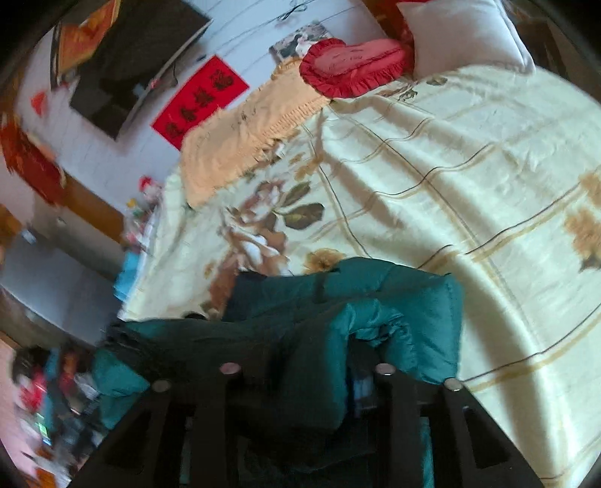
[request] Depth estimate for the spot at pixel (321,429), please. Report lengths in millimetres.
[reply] ~65 millimetres.
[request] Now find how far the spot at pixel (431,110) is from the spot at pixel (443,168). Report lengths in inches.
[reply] ~5.8 inches.
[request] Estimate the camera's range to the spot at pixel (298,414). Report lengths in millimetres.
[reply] ~71 millimetres.
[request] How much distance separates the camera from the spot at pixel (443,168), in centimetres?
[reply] ~19.3 centimetres.
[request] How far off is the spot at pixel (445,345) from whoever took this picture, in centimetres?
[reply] ~10.1 centimetres.
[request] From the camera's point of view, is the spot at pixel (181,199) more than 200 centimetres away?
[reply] No.
